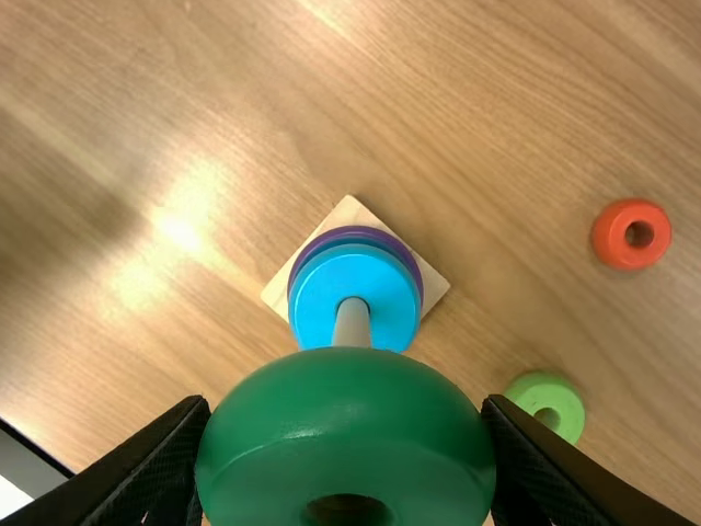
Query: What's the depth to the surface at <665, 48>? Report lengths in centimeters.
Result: 25.8 cm.
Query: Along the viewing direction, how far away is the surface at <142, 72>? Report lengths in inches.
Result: 10.4 in.
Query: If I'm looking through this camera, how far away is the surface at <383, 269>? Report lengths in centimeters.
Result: 20.1 cm.
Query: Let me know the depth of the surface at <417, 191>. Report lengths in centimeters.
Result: 27.0 cm.
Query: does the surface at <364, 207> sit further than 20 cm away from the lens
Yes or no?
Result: Yes.
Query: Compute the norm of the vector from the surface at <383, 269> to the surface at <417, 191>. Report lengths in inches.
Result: 3.5 in.
